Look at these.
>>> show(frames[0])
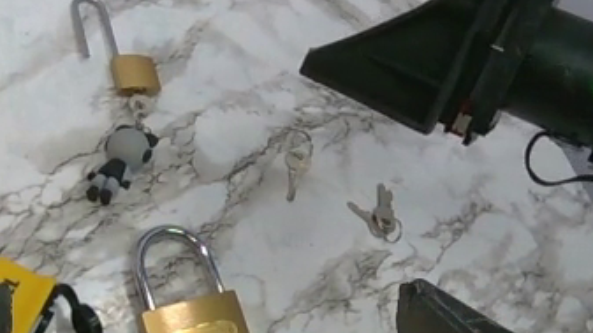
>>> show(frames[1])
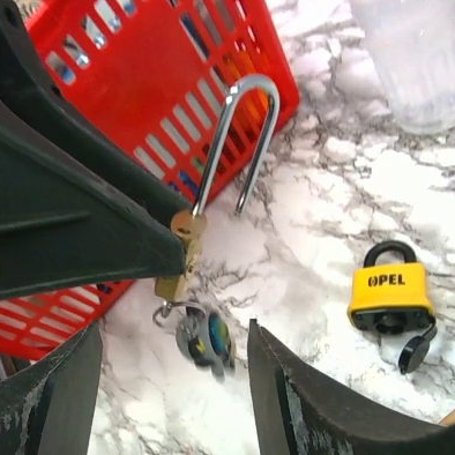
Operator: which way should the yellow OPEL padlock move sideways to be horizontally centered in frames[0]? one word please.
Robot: right
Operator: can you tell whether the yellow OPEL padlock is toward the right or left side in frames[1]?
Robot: right
